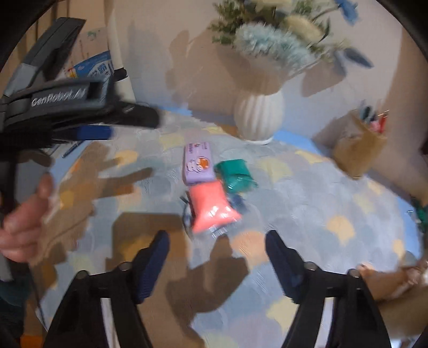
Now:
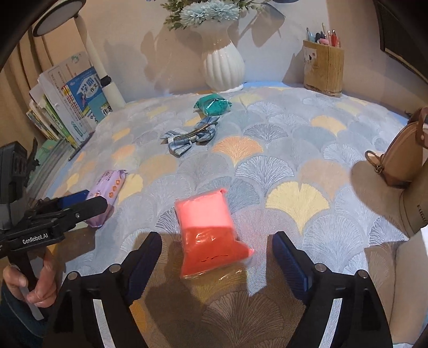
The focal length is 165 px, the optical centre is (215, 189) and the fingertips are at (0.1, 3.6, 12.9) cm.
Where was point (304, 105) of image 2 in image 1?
[328, 195]
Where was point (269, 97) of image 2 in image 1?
[297, 172]
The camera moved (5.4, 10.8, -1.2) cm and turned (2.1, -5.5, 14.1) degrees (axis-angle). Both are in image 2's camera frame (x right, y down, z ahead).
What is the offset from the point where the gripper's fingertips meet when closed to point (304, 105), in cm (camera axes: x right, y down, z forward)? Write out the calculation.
In image 1: (328, 195)
Lens distortion: too large to triangulate
Estimated depth: about 21.8 cm
Right of the camera: about 14.7 cm
Down from the camera: about -13.9 cm
From the fingertips = (right, down, depth) - fingertips = (14.7, -13.9, 21.8) - (0.1, 3.6, 12.9) = (14.6, -17.5, 8.9) cm
Between the fingers? no
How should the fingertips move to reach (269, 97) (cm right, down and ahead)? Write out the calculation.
In image 1: (297, 172)
Lens distortion: too large to triangulate
Estimated depth: about 24.8 cm
Right of the camera: about 9.5 cm
Down from the camera: about -16.3 cm
From the fingertips = (right, down, depth) - fingertips = (9.5, -16.3, 24.8) - (0.1, 3.6, 12.9) = (9.4, -19.9, 11.9) cm
Between the fingers? no
